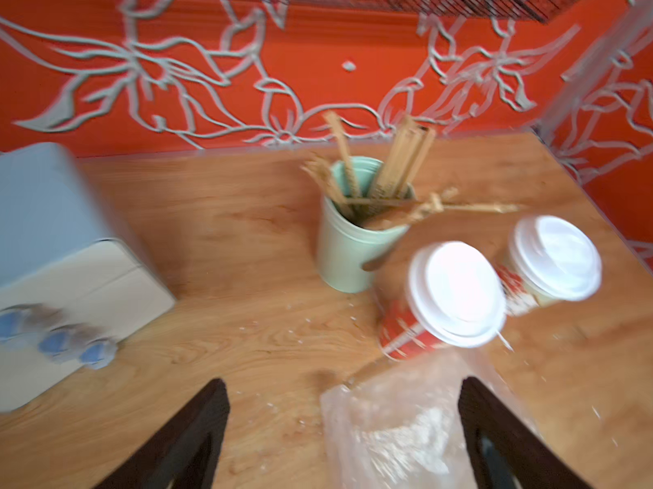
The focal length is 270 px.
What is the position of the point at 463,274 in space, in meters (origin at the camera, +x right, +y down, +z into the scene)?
(0.119, 0.024, 0.232)

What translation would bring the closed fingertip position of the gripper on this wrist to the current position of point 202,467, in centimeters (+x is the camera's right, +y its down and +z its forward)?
(-4.2, 1.3, -1.2)

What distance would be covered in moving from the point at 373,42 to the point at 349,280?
354 mm

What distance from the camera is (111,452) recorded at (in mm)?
296

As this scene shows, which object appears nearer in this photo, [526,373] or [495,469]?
[495,469]

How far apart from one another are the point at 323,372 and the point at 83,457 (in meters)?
0.250

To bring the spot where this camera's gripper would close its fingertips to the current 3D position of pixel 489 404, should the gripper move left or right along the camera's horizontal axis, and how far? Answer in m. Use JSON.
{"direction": "right", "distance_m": 0.042}

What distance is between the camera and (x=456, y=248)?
0.241 m

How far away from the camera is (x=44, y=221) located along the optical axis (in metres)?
0.228

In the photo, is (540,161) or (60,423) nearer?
(60,423)

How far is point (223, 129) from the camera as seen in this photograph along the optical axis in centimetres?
48.0

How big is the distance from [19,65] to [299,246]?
40.0 centimetres

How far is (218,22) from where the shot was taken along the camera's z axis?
35.8cm

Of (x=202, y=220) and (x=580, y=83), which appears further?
(x=580, y=83)

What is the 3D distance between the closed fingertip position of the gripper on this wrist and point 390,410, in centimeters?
29.4

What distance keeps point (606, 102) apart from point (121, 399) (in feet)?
3.304

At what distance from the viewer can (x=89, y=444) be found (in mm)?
297

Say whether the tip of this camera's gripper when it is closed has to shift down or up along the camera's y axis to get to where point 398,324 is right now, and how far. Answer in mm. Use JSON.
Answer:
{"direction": "down", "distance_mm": 31}

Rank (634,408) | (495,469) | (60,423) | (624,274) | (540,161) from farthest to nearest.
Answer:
(540,161) → (624,274) → (634,408) → (60,423) → (495,469)

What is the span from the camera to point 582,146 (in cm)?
63.9

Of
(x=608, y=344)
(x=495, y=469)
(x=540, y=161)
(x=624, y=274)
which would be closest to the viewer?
(x=495, y=469)

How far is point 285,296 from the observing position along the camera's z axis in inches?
15.62

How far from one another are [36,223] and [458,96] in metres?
0.665

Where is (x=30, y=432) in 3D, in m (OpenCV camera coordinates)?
(-0.294, 0.176, 0.297)

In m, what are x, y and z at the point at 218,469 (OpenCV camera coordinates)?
(-0.112, 0.220, 0.300)

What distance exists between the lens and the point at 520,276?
0.277 metres

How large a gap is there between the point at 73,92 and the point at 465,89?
0.661 metres
